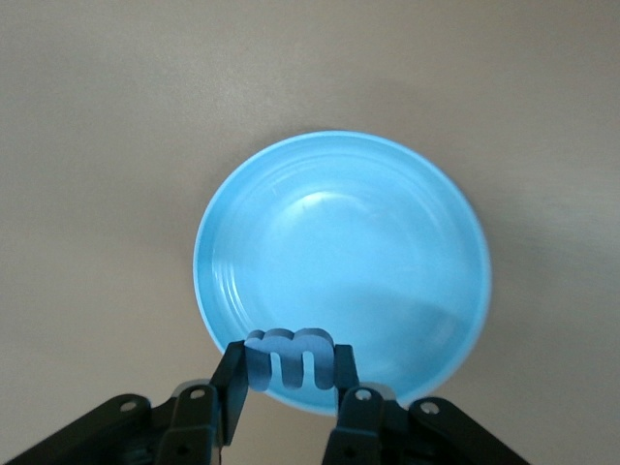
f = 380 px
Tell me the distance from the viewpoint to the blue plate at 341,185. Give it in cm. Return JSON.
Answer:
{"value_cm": 25.6}
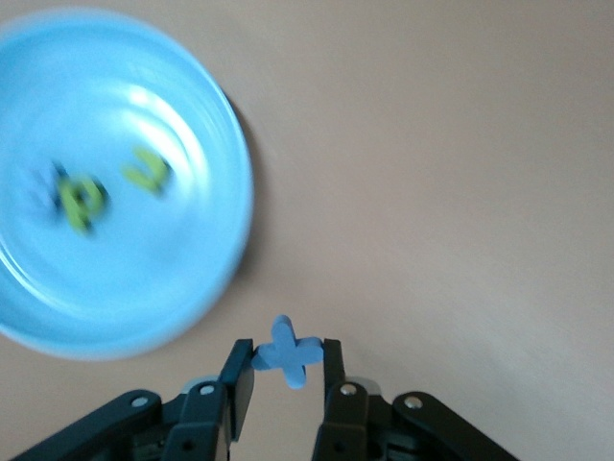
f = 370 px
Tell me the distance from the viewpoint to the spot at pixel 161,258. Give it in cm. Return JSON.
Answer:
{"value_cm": 23.3}
